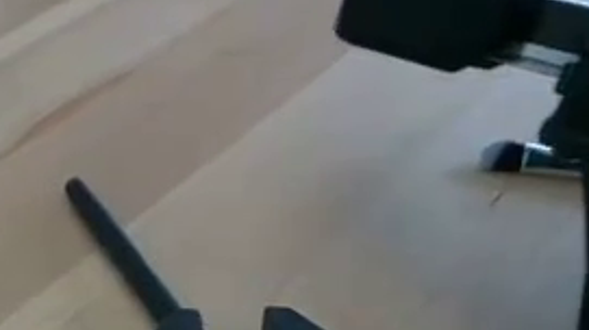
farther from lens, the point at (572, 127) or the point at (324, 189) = The point at (324, 189).
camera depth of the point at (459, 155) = 25.3 centimeters.
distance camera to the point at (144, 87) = 24.7 centimeters.
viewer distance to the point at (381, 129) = 25.4 centimeters.
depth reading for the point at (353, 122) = 25.4 centimeters.
